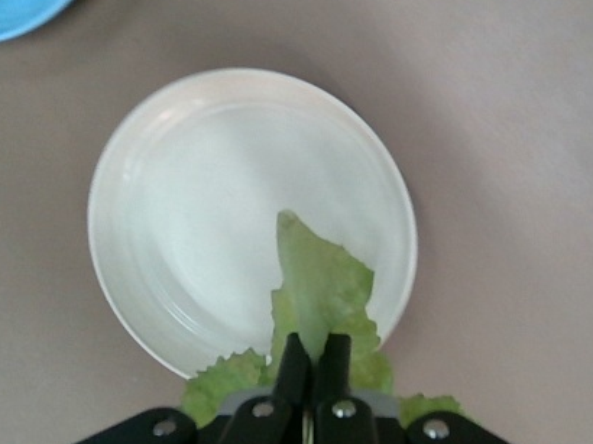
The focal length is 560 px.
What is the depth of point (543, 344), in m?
0.342
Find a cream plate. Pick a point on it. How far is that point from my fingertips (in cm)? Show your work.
Where the fingertips would meet: pixel (321, 369), depth ≈ 16.4 cm
Cream plate: pixel (230, 148), depth ≈ 33.8 cm
Forward = object depth − fingertip depth = 33.8 − 16.4 = 17.4 cm
Right of the fingertips ≈ -6.6 cm
Down from the fingertips ≈ -7.0 cm
Distance = √(forward² + right² + down²) = √(17.4² + (-6.6)² + (-7.0)²) = 19.9 cm
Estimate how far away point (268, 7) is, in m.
0.331
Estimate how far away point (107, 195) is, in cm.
34.1
